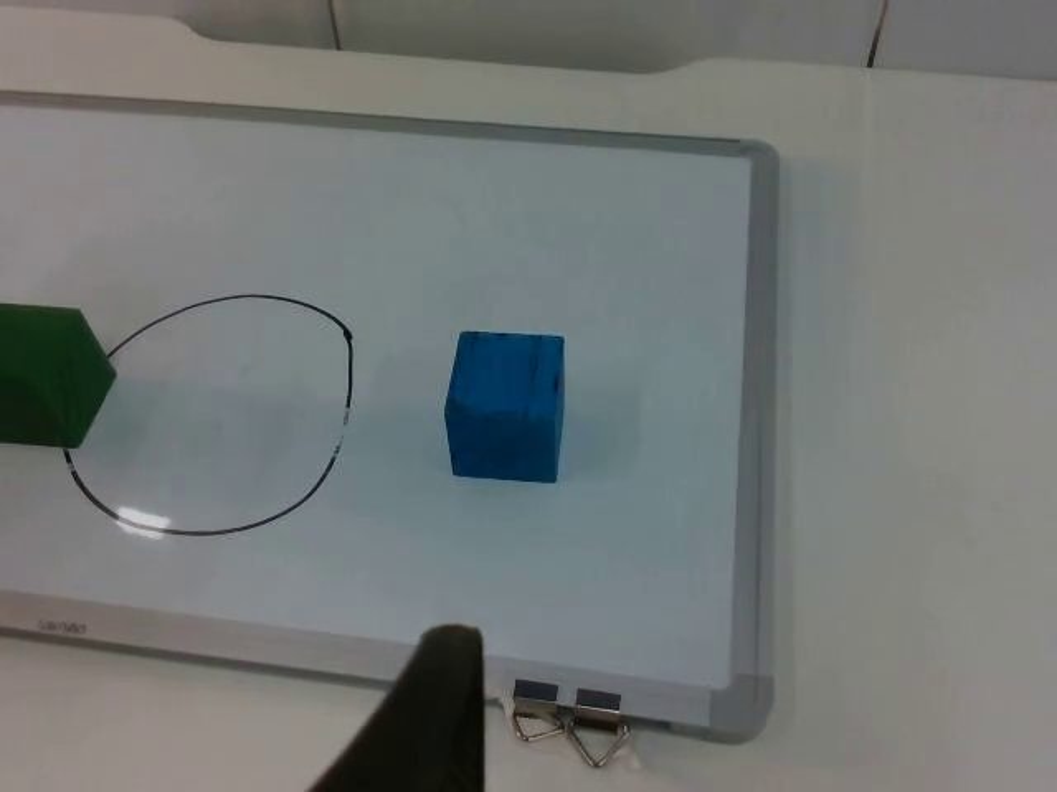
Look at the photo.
Q1. What's the distance between the blue cube at pixel (504,405) and the metal binder clip at pixel (537,697)?
Options: 2.3 inches | 4.8 inches | 1.1 inches
A1. 4.8 inches

Q2. How much is the width of the blue cube at pixel (504,405)?
Options: 2.0 inches | 3.0 inches
A2. 2.0 inches

Q3. Camera distance of the blue cube at pixel (504,405)?
Options: 29.0 inches | 16.9 inches | 9.9 inches
A3. 16.9 inches

